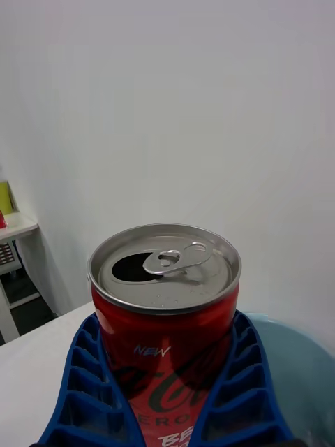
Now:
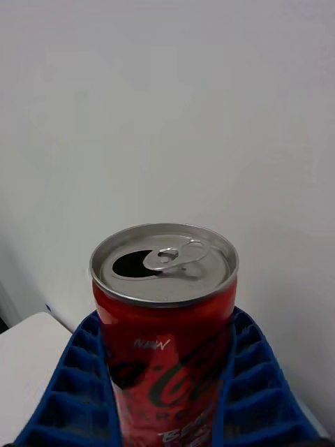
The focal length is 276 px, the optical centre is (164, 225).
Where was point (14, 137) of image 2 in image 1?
[102, 147]
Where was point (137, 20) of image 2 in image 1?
[217, 66]
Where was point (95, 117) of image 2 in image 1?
[177, 131]
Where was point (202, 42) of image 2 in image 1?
[263, 82]
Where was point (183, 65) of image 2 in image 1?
[248, 96]
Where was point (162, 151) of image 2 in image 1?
[228, 155]
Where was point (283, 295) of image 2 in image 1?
[316, 262]
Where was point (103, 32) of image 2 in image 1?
[190, 73]
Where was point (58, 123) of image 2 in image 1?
[144, 135]
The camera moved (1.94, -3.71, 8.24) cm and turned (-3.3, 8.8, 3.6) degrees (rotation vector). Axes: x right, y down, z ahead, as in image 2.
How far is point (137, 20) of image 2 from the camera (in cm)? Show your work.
Match in image 1: (217, 66)
Lens distortion: too large to triangulate
Depth ≈ 18.3 cm
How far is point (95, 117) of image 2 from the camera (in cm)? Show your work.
Match in image 1: (177, 131)
Lens distortion: small
With the camera's turn undone = (177, 131) rotated by (3.3, -8.8, -3.6) degrees = (128, 113)
Parallax in x = 128 − 95 = 33 px
Pixels from centre = 128 − 164 = -36 px
Depth = (focal length × move right − pixels from centre × move ahead) ÷ parallax = (276 × 1.94 − (-36) × 8.24) ÷ 33 = (535.44 − (-296.64)) ÷ 33 = 832.08 ÷ 33 = 25.2 cm
